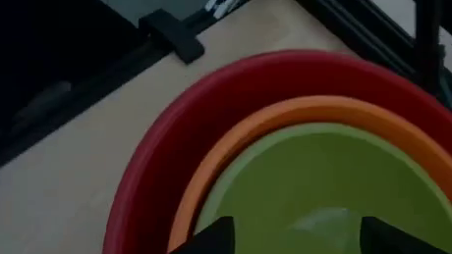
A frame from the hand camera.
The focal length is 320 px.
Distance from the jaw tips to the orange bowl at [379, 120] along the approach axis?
About 10.5 centimeters.
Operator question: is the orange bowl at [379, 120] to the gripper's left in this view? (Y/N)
N
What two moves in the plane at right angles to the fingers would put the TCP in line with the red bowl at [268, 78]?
Approximately 0.8 centimeters to the left and 4.2 centimeters up.
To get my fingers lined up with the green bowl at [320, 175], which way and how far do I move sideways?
I'd say 2.6 centimeters to the right.
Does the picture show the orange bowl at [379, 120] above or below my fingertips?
The orange bowl at [379, 120] appears above the fingertips in the picture.
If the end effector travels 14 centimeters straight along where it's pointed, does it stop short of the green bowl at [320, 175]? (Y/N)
N
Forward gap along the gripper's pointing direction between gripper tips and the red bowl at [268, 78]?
Estimated 10.6 centimeters.
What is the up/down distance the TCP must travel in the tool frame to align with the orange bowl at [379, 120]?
You need 1.8 centimeters up.
